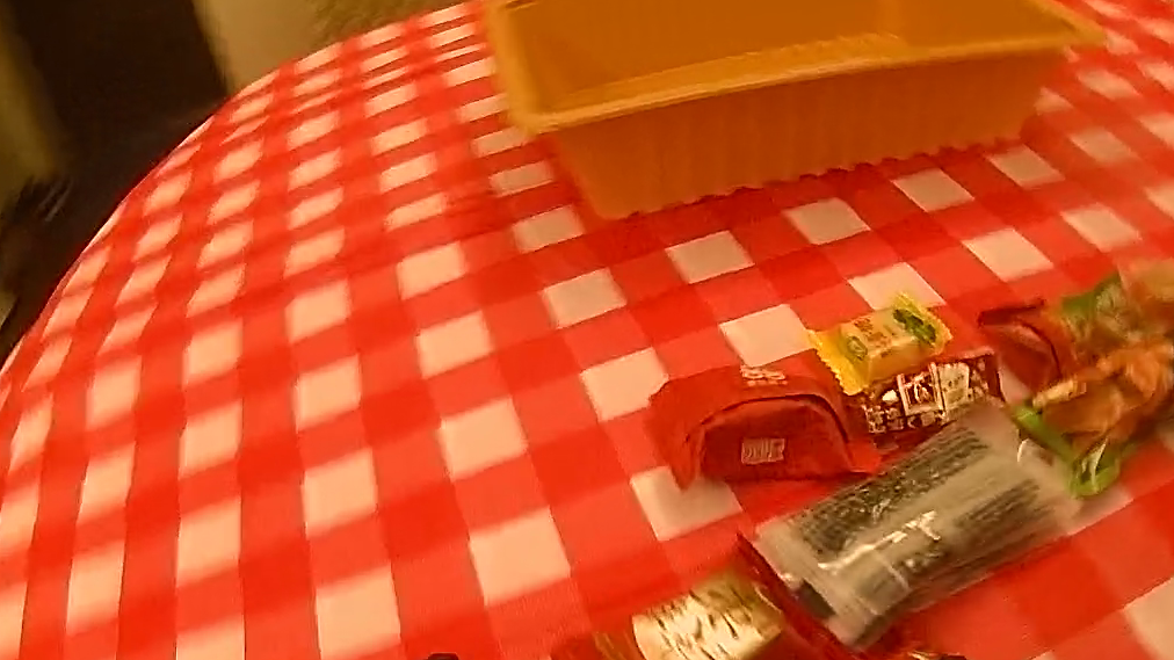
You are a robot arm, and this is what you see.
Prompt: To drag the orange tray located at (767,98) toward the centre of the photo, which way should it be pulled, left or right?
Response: left

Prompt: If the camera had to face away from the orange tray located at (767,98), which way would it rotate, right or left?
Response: left

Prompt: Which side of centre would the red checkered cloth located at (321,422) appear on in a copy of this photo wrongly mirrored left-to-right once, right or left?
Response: right

